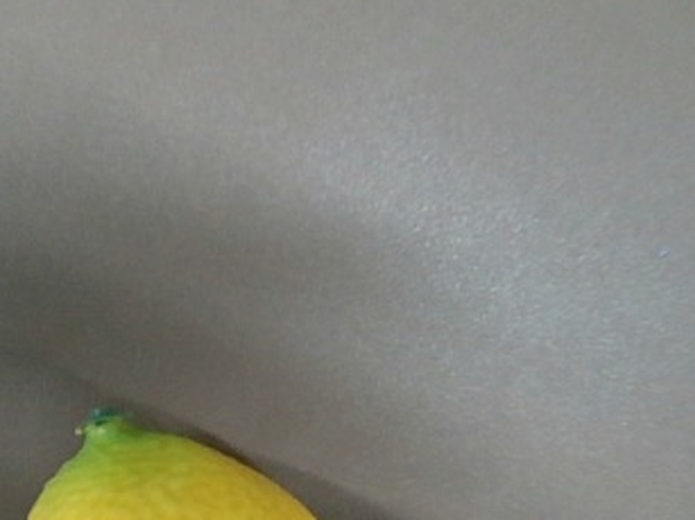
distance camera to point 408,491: 18 centimeters.
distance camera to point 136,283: 17 centimeters.
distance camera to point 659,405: 18 centimeters.
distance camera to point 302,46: 18 centimeters.
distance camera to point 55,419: 17 centimeters.
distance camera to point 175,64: 18 centimeters.
